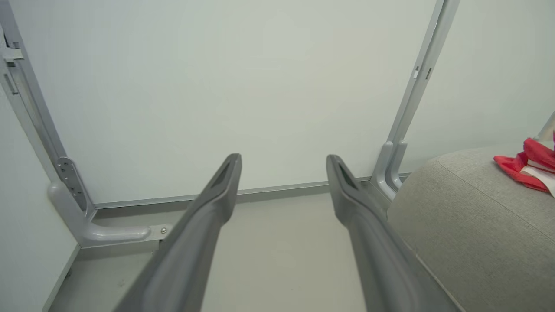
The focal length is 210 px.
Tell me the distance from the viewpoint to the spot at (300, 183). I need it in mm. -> 757
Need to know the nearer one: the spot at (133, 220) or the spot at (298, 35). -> spot at (298, 35)
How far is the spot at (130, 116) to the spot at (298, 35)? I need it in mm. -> 442
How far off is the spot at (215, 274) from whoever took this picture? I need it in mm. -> 534
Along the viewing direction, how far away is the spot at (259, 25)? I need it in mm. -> 468
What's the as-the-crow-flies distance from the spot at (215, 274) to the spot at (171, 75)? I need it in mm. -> 500
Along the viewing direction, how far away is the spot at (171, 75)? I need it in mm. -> 472
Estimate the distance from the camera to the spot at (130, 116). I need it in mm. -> 494
